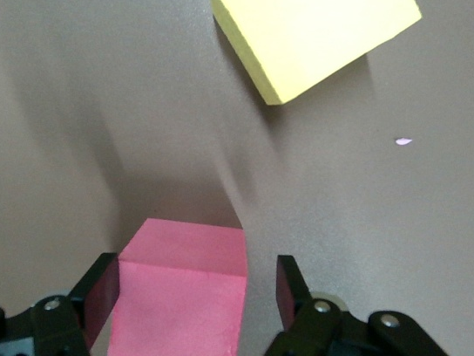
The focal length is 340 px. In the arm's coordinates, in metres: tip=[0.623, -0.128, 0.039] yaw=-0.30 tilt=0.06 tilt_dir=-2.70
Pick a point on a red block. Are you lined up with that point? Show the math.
Red block: at (183, 285)
Spot straight below the gripper: (198, 278)
Offset right in the image: about -0.005 m
Offset up in the image: about 0.006 m, ignoring height (the point only appears below the landing spot because of the viewpoint)
Image right, in the arm's axes = (cos(yaw), sin(yaw)) = (cos(-0.30), sin(-0.30)) = (0.955, -0.296)
Image up, in the arm's axes = (-sin(yaw), cos(yaw)) = (0.296, 0.955)
Move = offset right * image right + offset up * image up = -0.005 * (0.955, -0.296) + 0.006 * (0.296, 0.955) = (-0.003, 0.007) m
Target = tip + move = (0.623, -0.128) + (-0.003, 0.007) = (0.620, -0.121) m
Length of the move = sqrt((-0.003)^2 + 0.007^2) = 0.008 m
Lined up (within 0.02 m)? 0.008 < 0.02, so yes
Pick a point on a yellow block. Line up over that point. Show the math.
Yellow block: at (310, 14)
Spot straight below the gripper: (198, 278)
Offset right in the image: about 0.048 m
Offset up in the image: about 0.118 m
Image right, in the arm's axes = (cos(yaw), sin(yaw)) = (cos(-0.30), sin(-0.30)) = (0.955, -0.296)
Image up, in the arm's axes = (-sin(yaw), cos(yaw)) = (0.296, 0.955)
Move = offset right * image right + offset up * image up = 0.048 * (0.955, -0.296) + 0.118 * (0.296, 0.955) = (0.081, 0.098) m
Target = tip + move = (0.623, -0.128) + (0.081, 0.098) = (0.704, -0.030) m
Length of the move = sqrt(0.081^2 + 0.098^2) = 0.127 m
Lined up to begin with (within 0.02 m)? 0.127 >= 0.02, so no
